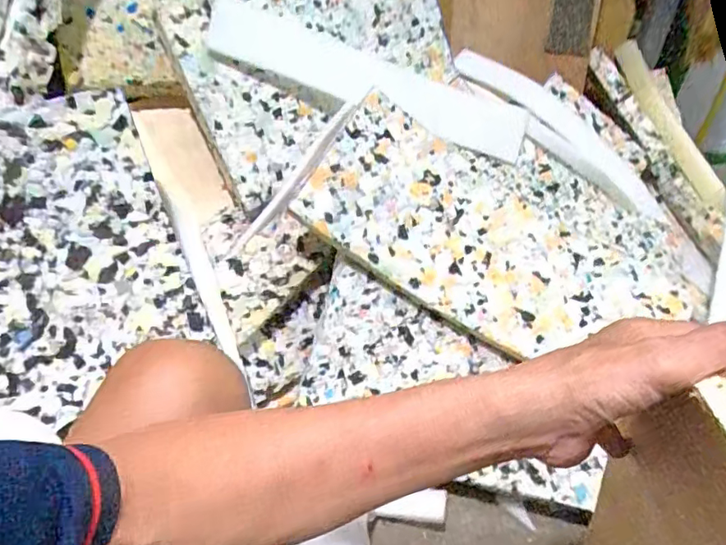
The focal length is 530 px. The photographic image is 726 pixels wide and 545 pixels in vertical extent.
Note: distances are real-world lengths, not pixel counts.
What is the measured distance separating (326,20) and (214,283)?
1.469ft

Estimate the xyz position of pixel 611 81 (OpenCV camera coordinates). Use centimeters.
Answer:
(45.8, -35.2, 98.7)

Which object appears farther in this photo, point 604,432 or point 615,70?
point 615,70

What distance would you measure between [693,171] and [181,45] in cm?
84.9

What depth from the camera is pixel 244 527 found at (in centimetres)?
27.4

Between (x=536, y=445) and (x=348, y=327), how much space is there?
0.445m

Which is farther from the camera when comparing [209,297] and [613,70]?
[613,70]

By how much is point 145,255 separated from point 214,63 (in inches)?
10.74

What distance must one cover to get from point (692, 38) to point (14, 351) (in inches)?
49.60

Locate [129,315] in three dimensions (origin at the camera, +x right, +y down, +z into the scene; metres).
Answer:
(-0.272, 0.050, 0.623)

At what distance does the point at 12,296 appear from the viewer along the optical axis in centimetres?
57.2

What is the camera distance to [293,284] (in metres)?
0.741

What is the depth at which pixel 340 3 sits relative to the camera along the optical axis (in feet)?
2.686

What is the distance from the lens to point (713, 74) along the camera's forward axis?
3.617 ft

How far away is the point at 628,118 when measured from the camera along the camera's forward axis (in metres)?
0.968

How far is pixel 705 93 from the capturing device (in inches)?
44.51

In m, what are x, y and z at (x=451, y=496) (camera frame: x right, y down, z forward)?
(0.118, 0.301, 0.716)

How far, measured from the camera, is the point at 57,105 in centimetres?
55.5

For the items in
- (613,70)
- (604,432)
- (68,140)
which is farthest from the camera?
(613,70)

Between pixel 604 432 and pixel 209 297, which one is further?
pixel 209 297

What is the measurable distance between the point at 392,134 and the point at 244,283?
287 mm

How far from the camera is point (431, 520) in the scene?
68.3cm

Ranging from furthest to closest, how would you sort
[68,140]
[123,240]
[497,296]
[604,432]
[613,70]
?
[613,70] > [497,296] > [123,240] > [68,140] > [604,432]
